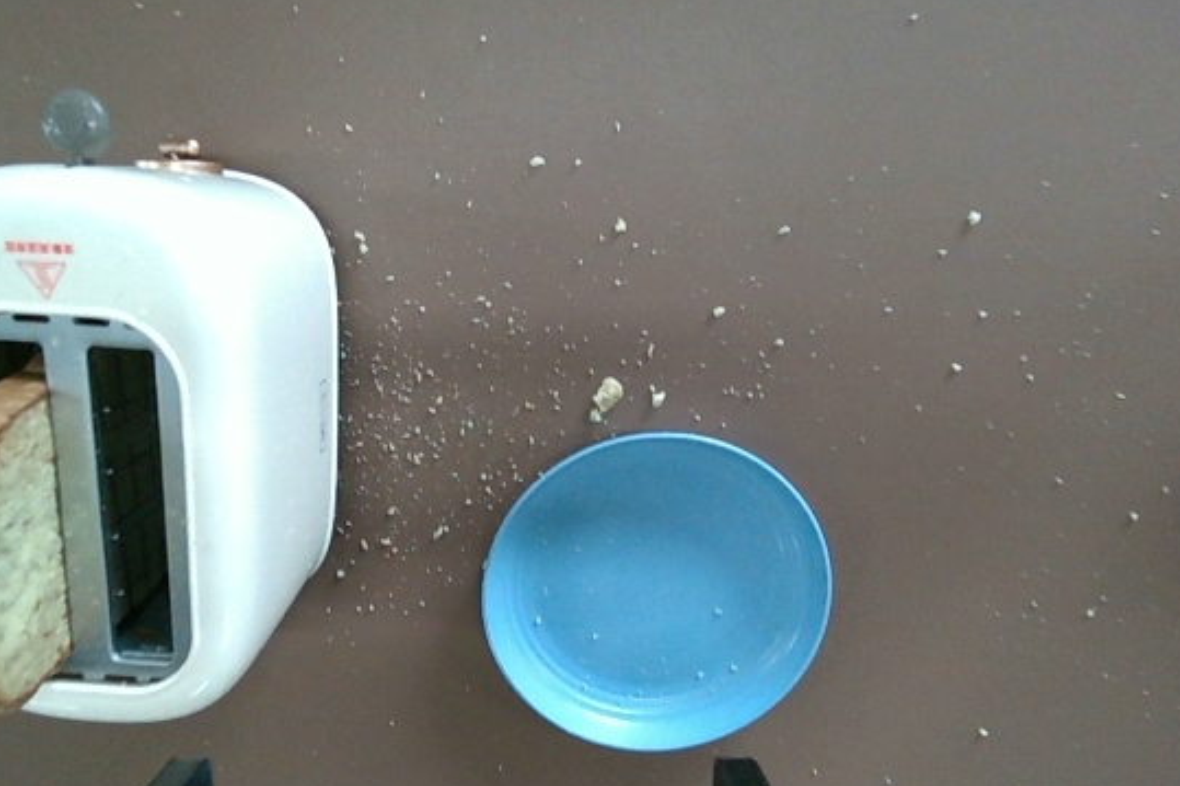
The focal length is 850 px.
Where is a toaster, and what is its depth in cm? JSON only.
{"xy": [169, 283], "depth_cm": 29.8}
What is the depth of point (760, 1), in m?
0.416
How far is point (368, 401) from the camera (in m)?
0.475
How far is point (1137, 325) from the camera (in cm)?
45.9
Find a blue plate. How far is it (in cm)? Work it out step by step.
Position in the image: (660, 579)
Endpoints: (484, 592), (830, 592)
Apparent size = 830 - 484 = 346 px
Physical size: about 19.6 cm
Distance = focal length * physical size / apparent size = 850 * 19.6 / 346 = 48.2 cm
